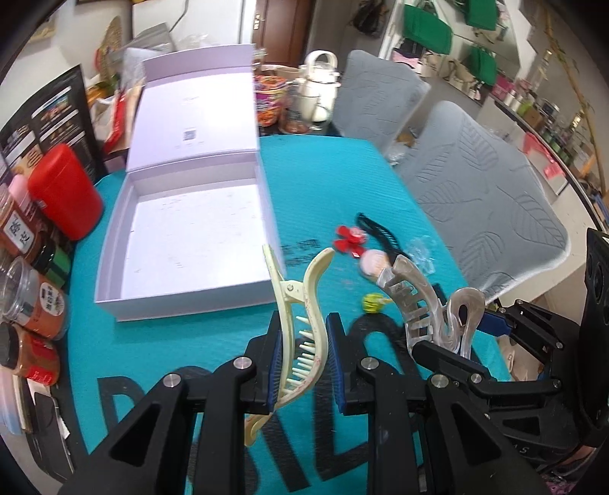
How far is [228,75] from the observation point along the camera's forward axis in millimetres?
327

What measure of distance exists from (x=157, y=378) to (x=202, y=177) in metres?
0.298

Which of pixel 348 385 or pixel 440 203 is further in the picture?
pixel 440 203

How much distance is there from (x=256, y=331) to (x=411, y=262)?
182 mm

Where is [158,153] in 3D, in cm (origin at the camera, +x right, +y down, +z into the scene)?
(-22.5, -16.3, 28.8)

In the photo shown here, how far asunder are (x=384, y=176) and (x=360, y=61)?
25.26 inches

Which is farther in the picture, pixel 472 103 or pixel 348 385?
pixel 472 103

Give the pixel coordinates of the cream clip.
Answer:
[305,320]

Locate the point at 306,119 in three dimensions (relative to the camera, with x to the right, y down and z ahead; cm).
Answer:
(0.8, -30.0, 44.4)

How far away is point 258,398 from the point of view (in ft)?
0.216

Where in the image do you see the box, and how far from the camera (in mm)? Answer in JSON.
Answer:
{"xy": [183, 300], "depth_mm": 214}

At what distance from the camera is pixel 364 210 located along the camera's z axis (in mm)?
372

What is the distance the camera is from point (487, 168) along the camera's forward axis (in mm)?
359

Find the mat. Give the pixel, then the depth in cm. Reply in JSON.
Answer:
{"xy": [343, 178], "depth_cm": 40.2}

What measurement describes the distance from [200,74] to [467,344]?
0.554m

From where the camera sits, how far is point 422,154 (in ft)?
1.531

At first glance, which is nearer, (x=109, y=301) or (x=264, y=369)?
(x=264, y=369)

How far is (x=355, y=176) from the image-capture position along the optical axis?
41.0cm

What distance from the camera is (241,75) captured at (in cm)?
33.3

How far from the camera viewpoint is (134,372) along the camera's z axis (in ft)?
0.638
